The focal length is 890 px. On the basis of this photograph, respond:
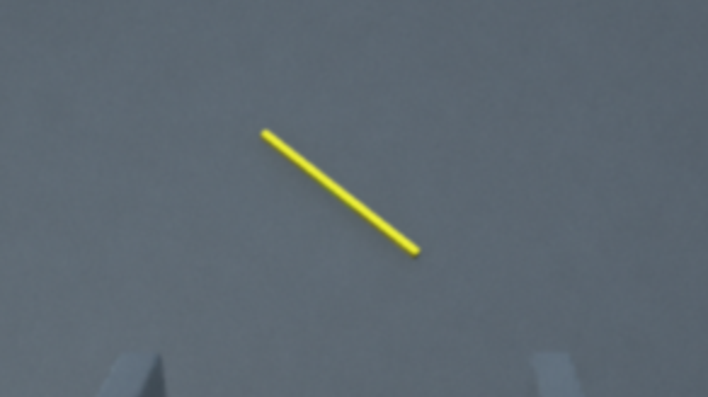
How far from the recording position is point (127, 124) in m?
0.276

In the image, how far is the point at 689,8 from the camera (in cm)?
30.1

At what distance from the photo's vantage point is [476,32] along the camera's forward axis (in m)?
0.296

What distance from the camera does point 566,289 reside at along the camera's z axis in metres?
0.241

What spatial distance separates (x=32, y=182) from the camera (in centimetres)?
26.4

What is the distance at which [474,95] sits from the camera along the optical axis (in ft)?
0.920
